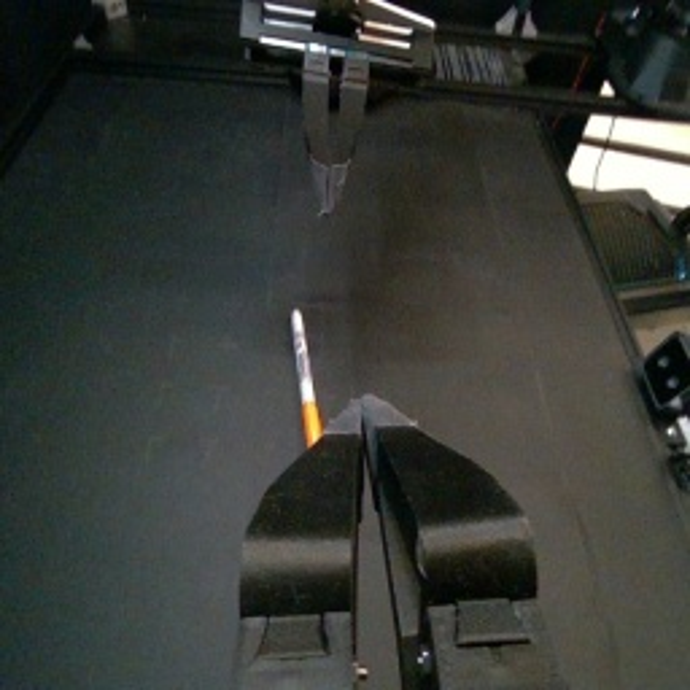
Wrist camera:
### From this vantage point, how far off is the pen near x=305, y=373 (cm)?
Approximately 40.2 centimeters.

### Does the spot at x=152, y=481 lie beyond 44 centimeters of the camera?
No.

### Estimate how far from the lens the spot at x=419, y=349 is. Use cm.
About 43.4 centimeters from the camera.

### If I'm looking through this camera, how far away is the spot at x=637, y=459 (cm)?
39.0 centimeters or so.

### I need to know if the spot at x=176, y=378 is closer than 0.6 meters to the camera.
Yes.

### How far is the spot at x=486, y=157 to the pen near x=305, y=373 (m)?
It's about 0.390 meters.

